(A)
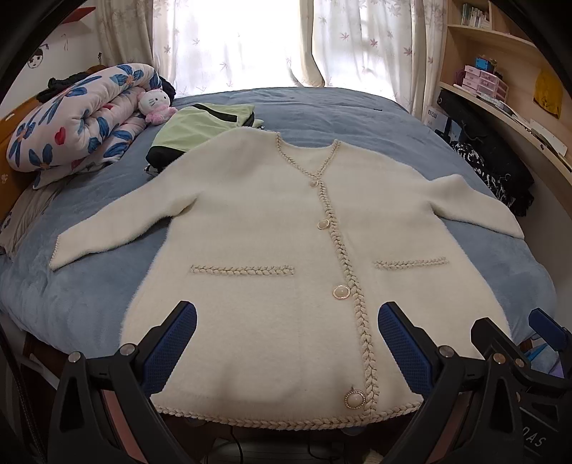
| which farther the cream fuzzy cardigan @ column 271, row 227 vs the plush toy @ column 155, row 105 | The plush toy |
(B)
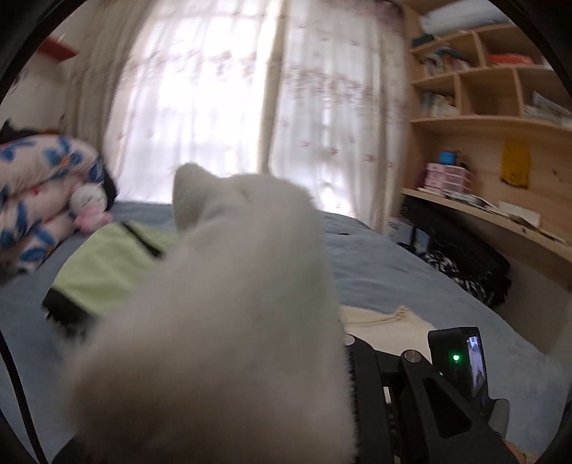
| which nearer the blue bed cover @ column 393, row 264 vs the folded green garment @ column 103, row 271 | The folded green garment |
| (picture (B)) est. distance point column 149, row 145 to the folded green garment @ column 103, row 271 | 0.983 meters |
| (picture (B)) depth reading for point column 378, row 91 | 1.098 meters |
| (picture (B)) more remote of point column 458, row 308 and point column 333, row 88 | Point column 333, row 88 |
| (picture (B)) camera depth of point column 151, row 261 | 0.377 meters |
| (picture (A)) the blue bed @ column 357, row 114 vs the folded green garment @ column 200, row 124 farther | The blue bed |
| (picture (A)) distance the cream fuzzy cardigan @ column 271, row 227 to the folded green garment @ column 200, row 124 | 0.431 meters |
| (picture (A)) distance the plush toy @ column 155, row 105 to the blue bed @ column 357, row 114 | 0.909 meters |
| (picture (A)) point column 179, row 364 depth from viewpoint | 0.203 meters |
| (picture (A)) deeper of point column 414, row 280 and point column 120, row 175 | Point column 120, row 175 |
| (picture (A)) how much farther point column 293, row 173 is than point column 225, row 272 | 0.180 meters |
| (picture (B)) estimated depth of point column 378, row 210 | 1.346 meters |
